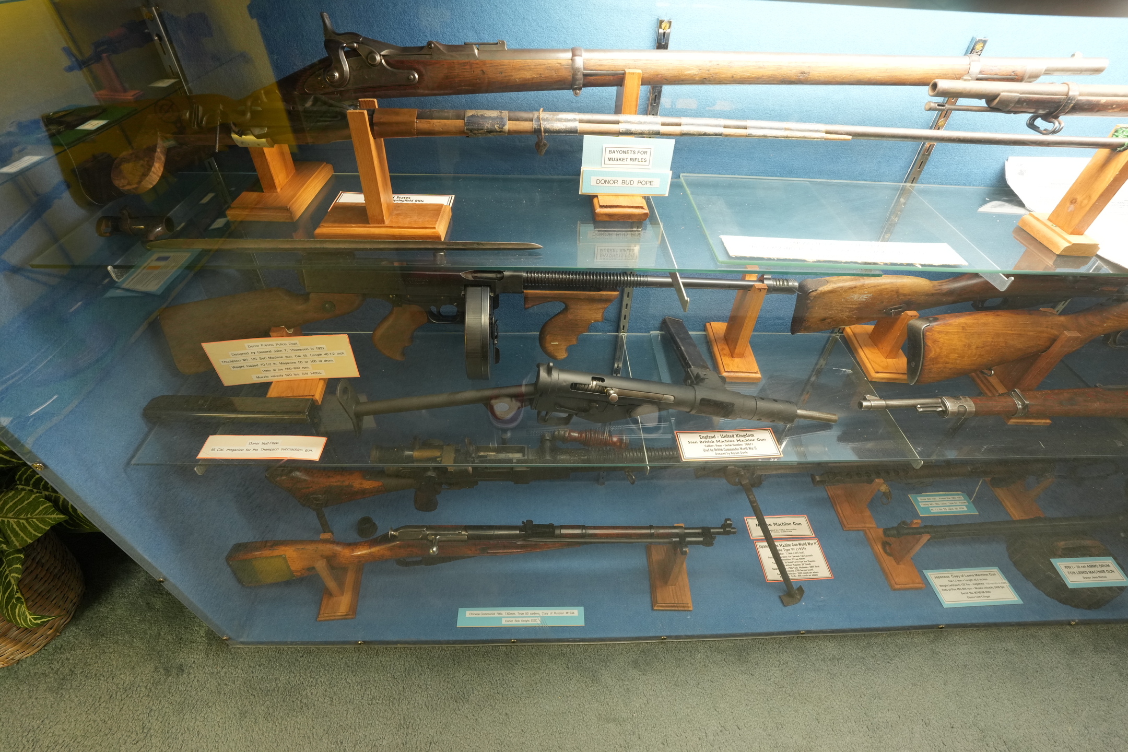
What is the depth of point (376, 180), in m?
0.513
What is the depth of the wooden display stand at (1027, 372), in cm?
81.7
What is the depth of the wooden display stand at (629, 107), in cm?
65.2
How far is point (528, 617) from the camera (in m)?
1.030
